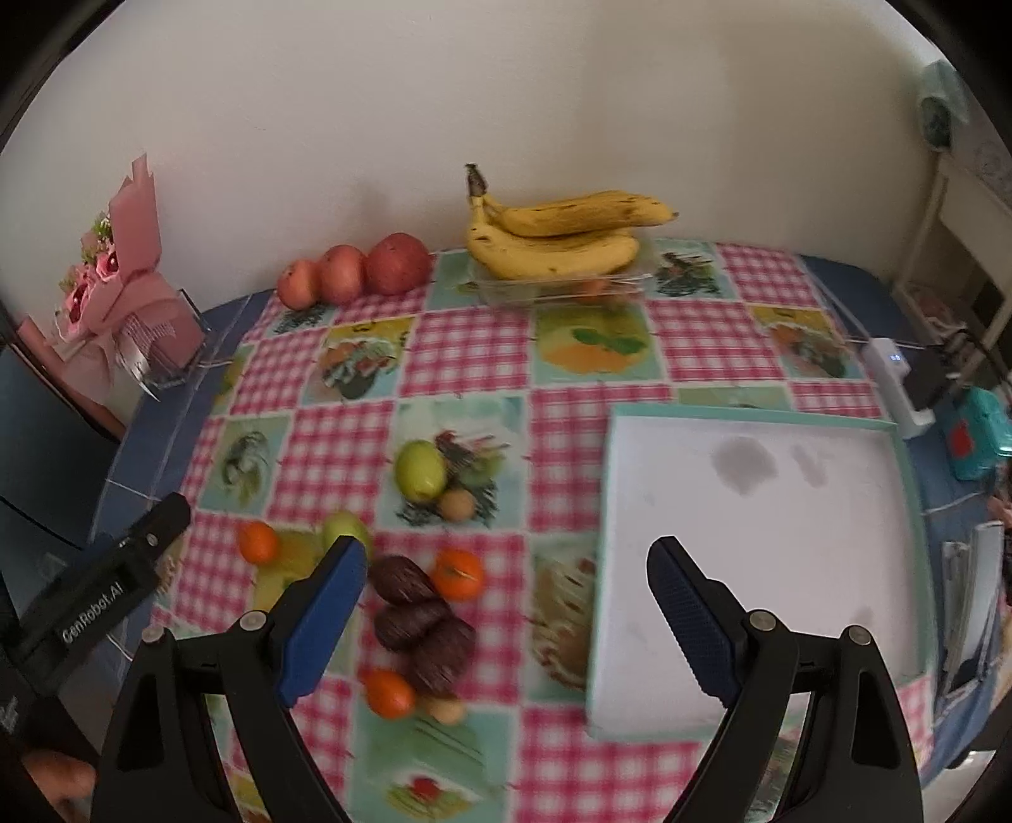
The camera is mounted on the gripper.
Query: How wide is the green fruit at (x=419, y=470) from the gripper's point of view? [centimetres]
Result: approximately 3.9 cm
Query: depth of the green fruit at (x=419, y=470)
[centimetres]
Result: approximately 27.8 cm
